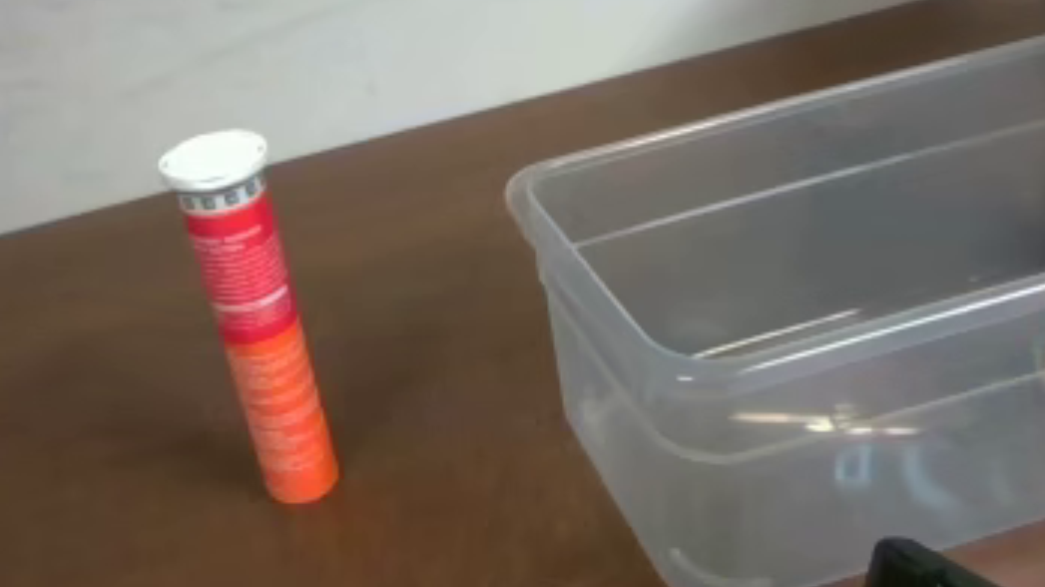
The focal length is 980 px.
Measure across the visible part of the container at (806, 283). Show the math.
True size ~ 16.2 cm
Edges: (921, 71), (1038, 520)
Apparent size = sqrt((1038 - 921)**2 + (520 - 71)**2) = 464 px
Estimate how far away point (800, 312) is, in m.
0.392
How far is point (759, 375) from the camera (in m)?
0.234
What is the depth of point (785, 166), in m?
0.359
